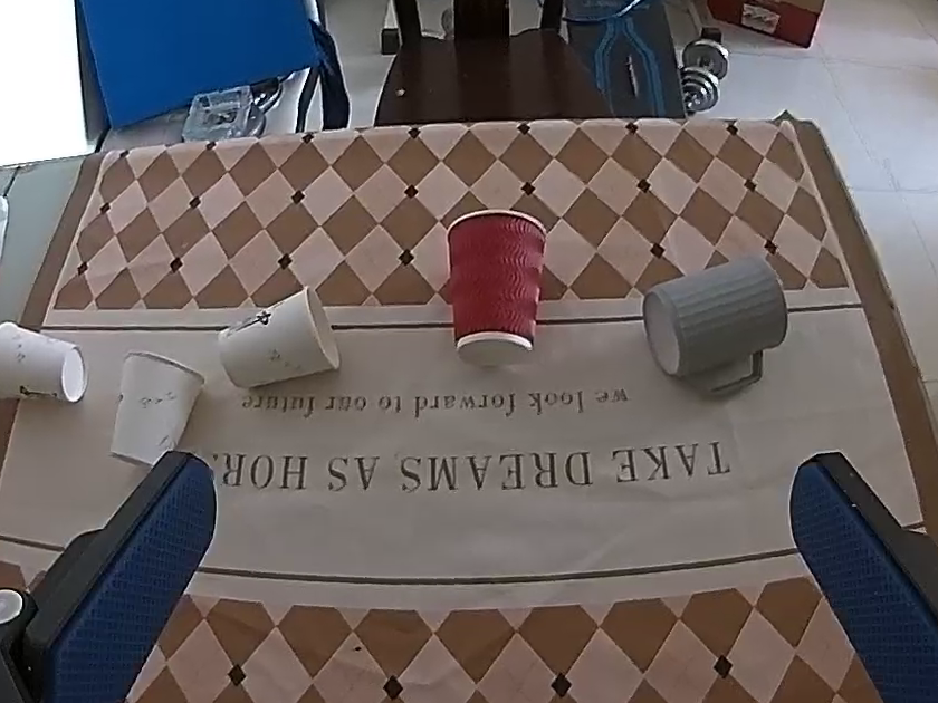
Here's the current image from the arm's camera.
Input: If the photo were a map with north at the top, would the white cup located at 158,396 be north of the red ribbed cup located at 498,250?
Output: no
Input: In standard image coordinates, where y grows downward, which of the white cup located at 158,396 or the red ribbed cup located at 498,250 has the larger y value?
Output: the white cup
Input: Relative to the gray mug, is steering to the right a move away from or toward it?
Output: toward
Input: To set a sponge in the opposite half of the image from the gray mug, should the robot put it in the left or right half?
Output: left
Input: Which is horizontally closer to the image's right edge, the red ribbed cup located at 498,250 or the white cup located at 158,396?
Output: the red ribbed cup
Input: Between the white cup located at 158,396 and the image centre, which has the larger pixel x-coordinate, the centre or the object?
Output: the centre
